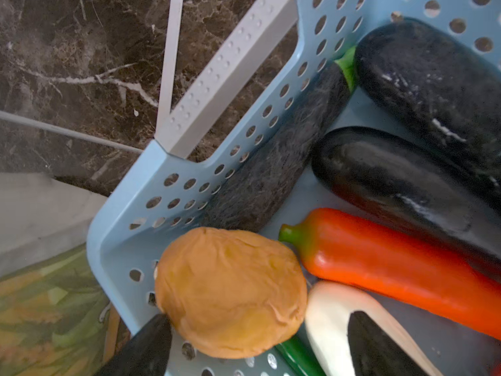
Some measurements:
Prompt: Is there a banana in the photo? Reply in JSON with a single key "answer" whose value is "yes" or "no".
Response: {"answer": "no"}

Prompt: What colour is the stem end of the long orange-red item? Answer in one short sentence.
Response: Its stem end is green.

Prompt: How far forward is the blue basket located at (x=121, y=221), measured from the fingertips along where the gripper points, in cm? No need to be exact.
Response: 3 cm

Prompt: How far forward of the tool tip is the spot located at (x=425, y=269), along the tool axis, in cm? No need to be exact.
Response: 3 cm

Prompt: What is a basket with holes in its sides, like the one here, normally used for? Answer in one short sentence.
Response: It is used for holding and carrying things.

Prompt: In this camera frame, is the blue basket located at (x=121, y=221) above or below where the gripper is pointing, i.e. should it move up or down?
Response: Up

